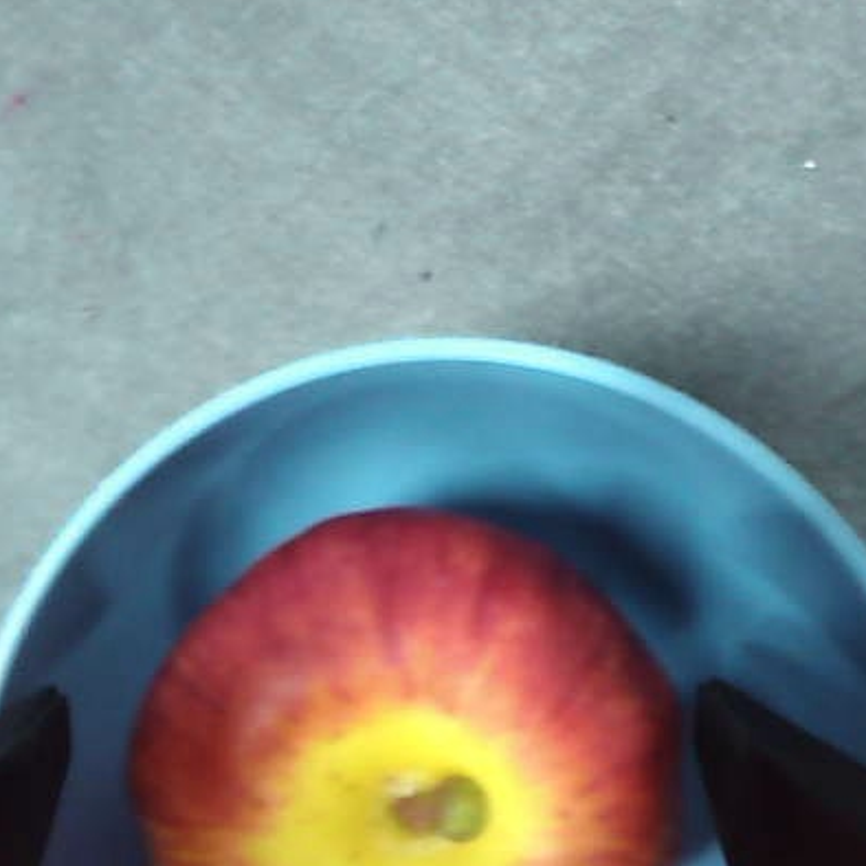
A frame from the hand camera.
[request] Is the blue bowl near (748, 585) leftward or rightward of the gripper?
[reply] The blue bowl near (748, 585)? right.
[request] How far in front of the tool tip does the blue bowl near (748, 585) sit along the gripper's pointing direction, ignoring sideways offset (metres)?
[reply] 0.018 metres in the pointing direction.
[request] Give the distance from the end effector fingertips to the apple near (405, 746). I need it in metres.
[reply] About 0.013 metres from the apple near (405, 746).
